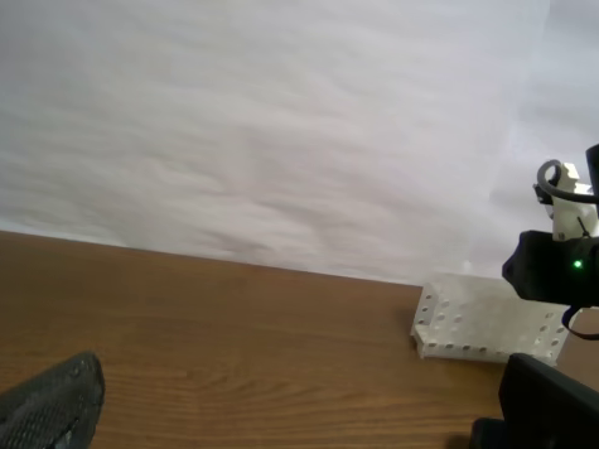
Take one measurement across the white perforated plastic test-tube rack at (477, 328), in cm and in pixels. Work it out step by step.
Actual span ≈ 18.2 cm
Opposite edges: (414, 320), (564, 328)
Apparent span = sqrt((564 - 414)^2 + (328 - 320)^2) = 150 px
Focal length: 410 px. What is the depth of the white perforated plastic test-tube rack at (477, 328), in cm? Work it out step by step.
Distance = focal length * actual span / apparent span = 410 * 18.2 / 150 = 49.7 cm
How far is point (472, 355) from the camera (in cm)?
51.2
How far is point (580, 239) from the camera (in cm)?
35.1
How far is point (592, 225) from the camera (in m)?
0.351
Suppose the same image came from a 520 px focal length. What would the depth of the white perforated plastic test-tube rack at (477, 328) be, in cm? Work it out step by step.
Distance = focal length * actual span / apparent span = 520 * 18.2 / 150 = 63.1 cm
